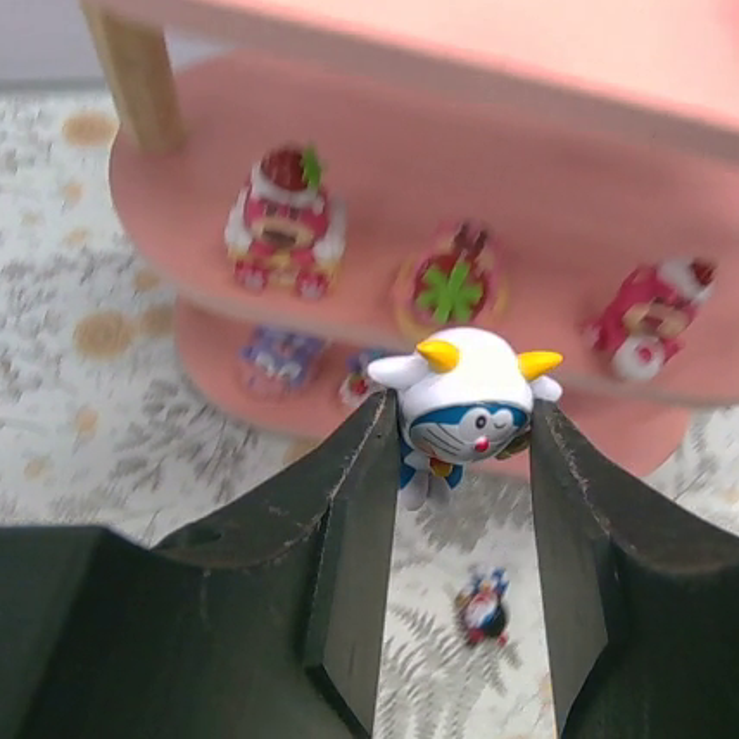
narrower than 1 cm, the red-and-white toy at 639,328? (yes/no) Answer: no
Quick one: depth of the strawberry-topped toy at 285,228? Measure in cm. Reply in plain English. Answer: The strawberry-topped toy at 285,228 is at a depth of 28.6 cm.
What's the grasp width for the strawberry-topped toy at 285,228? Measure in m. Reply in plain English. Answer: The real width of the strawberry-topped toy at 285,228 is roughly 0.048 m.
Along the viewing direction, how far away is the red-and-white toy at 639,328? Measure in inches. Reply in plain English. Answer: From the lens, the red-and-white toy at 639,328 is about 12.3 in away.
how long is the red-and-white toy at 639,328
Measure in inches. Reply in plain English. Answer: Tip to tip, the red-and-white toy at 639,328 measures about 2.5 in.
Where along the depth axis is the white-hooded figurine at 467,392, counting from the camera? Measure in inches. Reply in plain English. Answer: In camera coordinates, the white-hooded figurine at 467,392 has a depth of 5.2 in.
